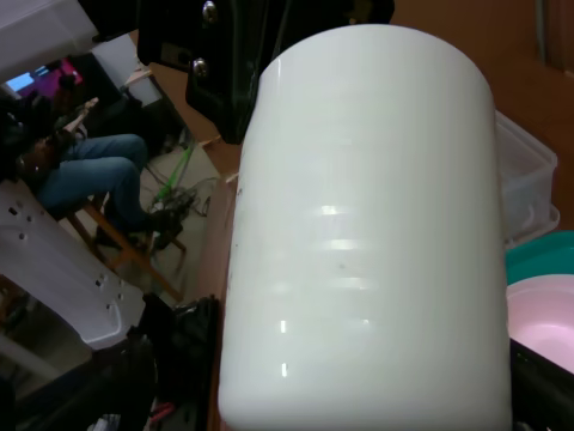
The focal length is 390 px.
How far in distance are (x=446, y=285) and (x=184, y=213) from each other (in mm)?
2975

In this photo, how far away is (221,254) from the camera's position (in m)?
0.782

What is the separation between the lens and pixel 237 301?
0.263 feet

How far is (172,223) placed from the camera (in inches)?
107.99

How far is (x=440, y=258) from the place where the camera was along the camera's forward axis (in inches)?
2.61

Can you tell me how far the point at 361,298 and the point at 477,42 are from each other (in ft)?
3.243

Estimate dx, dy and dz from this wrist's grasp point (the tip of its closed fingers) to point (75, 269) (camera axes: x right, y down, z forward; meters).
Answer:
(-0.220, 0.021, 0.315)

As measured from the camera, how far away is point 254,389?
0.069 meters

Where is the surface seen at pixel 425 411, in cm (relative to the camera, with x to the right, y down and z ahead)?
(2.2, 3.1, 6.0)

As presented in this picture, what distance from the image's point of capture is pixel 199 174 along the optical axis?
3.267 meters

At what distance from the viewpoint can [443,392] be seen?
0.200 ft

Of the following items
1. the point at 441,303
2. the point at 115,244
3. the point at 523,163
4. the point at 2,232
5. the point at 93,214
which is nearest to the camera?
the point at 441,303

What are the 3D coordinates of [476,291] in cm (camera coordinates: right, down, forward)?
(3.4, 1.4, 6.8)

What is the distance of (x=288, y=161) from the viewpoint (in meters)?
0.079

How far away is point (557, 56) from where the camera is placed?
2.431 ft

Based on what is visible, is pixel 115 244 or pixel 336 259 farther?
pixel 115 244

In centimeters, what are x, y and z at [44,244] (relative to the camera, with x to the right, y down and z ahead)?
(-22.8, 2.8, 38.6)

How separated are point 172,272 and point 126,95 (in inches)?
77.63

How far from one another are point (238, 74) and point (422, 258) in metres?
0.078

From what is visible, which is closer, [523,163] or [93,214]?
[523,163]

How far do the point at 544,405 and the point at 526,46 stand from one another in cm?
102.3

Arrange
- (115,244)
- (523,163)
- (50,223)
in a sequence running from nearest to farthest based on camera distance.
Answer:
(50,223) < (523,163) < (115,244)

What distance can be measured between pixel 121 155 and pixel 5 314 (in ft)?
5.480

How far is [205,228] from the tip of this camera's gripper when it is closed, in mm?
821

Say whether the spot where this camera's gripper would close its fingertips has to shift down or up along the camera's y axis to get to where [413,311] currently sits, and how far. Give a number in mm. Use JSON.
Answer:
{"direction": "up", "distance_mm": 18}

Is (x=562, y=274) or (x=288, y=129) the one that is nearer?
(x=288, y=129)

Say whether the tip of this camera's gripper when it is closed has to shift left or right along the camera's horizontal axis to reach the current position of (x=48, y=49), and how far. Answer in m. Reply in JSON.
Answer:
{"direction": "left", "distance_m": 0.158}
